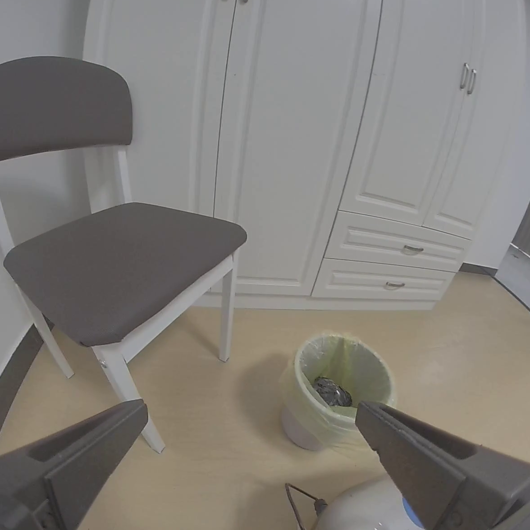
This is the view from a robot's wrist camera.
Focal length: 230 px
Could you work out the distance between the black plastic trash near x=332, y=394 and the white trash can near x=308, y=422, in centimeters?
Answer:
14.1
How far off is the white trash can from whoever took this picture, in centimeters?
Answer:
39.7
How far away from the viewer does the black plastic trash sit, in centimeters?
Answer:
50.8
